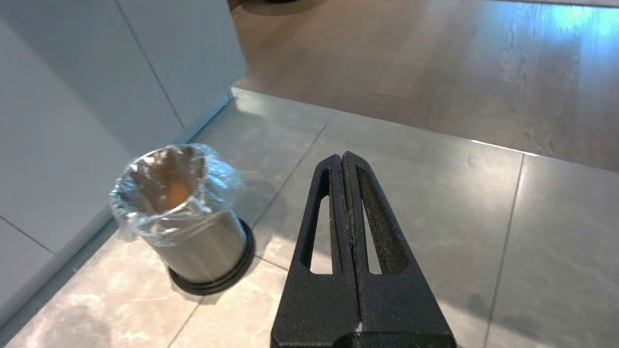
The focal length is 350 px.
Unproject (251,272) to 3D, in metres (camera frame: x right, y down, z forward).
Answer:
(-0.145, 0.246, 0.836)

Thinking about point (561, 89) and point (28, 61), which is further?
point (561, 89)

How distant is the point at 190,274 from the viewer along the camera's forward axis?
77.1 cm

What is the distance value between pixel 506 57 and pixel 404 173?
0.71 meters

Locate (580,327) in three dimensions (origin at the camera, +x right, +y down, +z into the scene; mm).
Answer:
(531, 303, 649)

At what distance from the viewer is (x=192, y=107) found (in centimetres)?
106.4

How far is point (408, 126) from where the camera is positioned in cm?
109.5

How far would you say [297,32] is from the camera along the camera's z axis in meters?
1.58

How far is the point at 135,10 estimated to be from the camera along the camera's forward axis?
0.83m

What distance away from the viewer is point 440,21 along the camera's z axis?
4.905 ft

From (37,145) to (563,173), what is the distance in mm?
1270

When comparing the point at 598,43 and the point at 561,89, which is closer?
the point at 561,89

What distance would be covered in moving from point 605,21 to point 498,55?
48.7 centimetres

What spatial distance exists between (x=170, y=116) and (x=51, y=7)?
37.5cm

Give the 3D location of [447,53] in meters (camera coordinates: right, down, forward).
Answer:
(0.537, -0.469, 1.334)

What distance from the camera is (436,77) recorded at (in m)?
1.24

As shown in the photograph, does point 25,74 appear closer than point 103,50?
Yes

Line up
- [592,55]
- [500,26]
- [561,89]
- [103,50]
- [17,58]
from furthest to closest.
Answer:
[500,26], [592,55], [561,89], [103,50], [17,58]

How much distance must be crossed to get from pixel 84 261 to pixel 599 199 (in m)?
1.35

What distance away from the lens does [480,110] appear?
1.10 meters

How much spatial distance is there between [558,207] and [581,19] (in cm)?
101.0

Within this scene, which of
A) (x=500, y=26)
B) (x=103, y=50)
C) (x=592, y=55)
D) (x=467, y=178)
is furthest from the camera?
(x=500, y=26)

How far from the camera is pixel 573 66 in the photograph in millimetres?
1182
